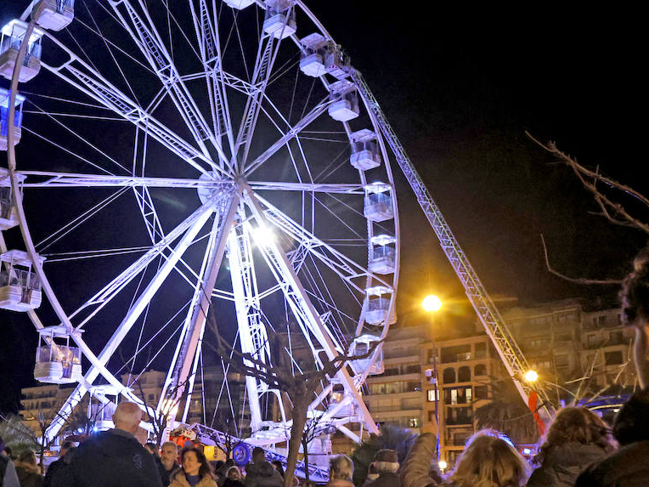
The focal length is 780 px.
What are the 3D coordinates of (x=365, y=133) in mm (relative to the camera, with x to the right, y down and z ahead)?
(1546, -4268, 30401)

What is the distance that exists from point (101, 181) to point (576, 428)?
2229cm

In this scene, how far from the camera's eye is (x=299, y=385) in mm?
11661

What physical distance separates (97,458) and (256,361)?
6.53m

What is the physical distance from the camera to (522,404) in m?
57.8

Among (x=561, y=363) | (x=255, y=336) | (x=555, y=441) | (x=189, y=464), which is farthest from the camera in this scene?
(x=561, y=363)

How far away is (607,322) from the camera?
7862cm

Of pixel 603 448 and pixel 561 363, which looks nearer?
pixel 603 448

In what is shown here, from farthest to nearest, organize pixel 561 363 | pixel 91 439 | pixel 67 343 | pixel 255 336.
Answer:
pixel 561 363, pixel 255 336, pixel 67 343, pixel 91 439

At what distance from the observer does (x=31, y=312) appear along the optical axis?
82.3 feet

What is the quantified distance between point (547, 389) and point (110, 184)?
39658 millimetres

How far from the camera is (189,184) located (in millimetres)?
26593

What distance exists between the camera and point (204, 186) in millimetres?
26787

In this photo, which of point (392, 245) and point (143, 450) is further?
point (392, 245)

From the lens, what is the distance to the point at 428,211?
6275 centimetres

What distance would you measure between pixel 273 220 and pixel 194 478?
17.7 metres

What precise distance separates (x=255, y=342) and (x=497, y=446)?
1074 inches

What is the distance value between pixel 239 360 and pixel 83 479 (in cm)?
797

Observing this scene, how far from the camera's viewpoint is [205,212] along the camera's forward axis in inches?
1055

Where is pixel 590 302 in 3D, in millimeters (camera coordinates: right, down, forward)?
(26323, 5849, 80921)

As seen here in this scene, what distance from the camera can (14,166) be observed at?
74.5 ft

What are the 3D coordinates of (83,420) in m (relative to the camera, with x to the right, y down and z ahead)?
(-17.22, 12.66, 54.11)
